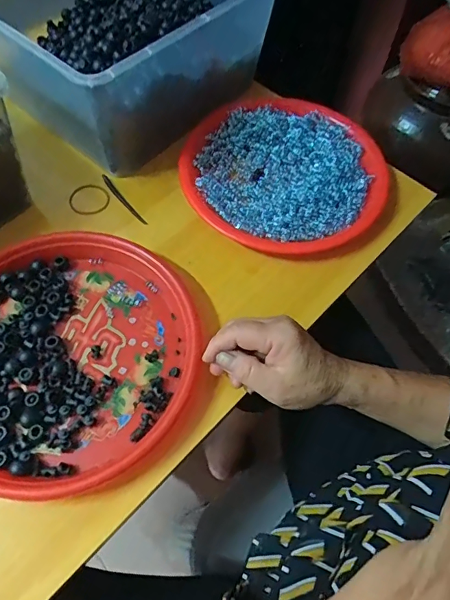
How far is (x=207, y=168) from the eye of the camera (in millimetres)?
512

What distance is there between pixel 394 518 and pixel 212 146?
1.378 ft

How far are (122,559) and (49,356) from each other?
1.763ft

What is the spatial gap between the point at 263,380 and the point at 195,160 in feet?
0.90

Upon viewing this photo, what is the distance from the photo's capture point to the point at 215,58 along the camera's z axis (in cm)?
55.6

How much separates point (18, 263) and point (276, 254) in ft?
0.84

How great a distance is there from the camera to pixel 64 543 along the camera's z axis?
1.152 feet

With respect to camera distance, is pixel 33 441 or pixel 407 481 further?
pixel 33 441

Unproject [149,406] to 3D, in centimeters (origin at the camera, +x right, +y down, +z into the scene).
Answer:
(-6.5, 9.1, 37.9)

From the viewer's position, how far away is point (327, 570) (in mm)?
306

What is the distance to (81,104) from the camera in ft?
1.39

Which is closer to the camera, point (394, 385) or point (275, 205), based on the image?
point (394, 385)

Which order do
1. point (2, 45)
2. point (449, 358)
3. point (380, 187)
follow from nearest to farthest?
1. point (2, 45)
2. point (380, 187)
3. point (449, 358)

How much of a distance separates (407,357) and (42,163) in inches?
32.48

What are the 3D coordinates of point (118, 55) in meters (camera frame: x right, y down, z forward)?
(-0.108, -0.248, 0.450)

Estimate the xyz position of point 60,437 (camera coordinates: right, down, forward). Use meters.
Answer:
(-0.135, 0.113, 0.364)

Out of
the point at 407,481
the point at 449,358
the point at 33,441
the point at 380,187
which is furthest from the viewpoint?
the point at 449,358

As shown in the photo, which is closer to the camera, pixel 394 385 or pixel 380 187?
pixel 394 385

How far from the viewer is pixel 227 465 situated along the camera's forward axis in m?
0.78

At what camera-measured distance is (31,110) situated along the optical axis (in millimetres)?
537

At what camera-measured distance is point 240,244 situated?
45.4 centimetres

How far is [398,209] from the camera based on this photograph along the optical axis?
50.5cm

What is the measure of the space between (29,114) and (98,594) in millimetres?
541
